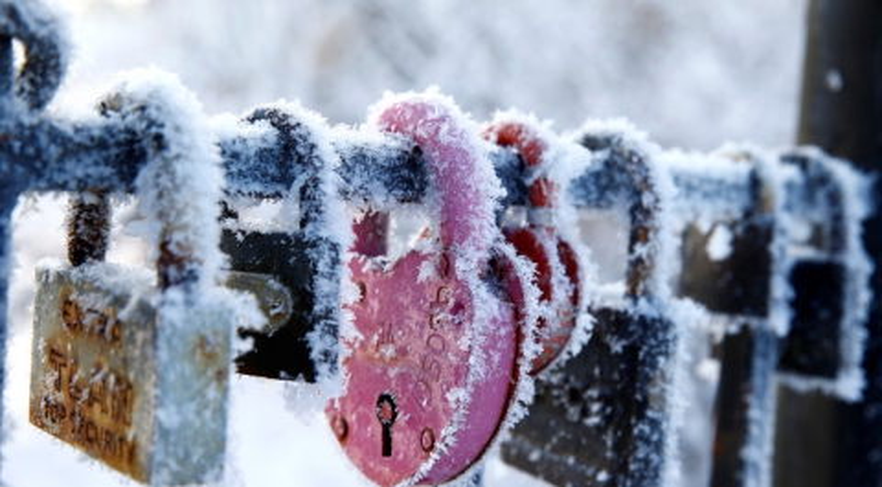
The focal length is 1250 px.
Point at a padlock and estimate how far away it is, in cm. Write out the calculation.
Position in the image: (140, 318)
Endpoints: (125, 473), (158, 76)
Size in the image = sqrt((158 - 125)**2 + (473 - 76)**2) = 398 px
Physical size ~ 7.1 cm
Depth = focal length * physical size / size in the image = 1250 * 7.1 / 398 = 22.3 cm
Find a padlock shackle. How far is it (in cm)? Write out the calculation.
Position in the image: (173, 175)
Endpoints: (147, 68), (201, 289)
Size in the image = sqrt((201 - 147)**2 + (289 - 68)**2) = 228 px
Physical size ~ 4.1 cm
Depth = focal length * physical size / size in the image = 1250 * 4.1 / 228 = 22.5 cm
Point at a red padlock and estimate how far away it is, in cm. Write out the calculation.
Position in the image: (436, 318)
Endpoints: (421, 480), (454, 105)
Size in the image = sqrt((454 - 421)**2 + (480 - 105)**2) = 376 px
Physical size ~ 8.2 cm
Depth = focal length * physical size / size in the image = 1250 * 8.2 / 376 = 27.3 cm
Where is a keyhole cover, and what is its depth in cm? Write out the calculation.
Position in the image: (386, 419)
Endpoints: (386, 392), (386, 456)
Size in the image = 456 - 392 = 64 px
Physical size ~ 1.5 cm
Depth = focal length * physical size / size in the image = 1250 * 1.5 / 64 = 29.3 cm
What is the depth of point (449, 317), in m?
0.267
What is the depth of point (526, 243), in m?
0.304
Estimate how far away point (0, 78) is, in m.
0.216
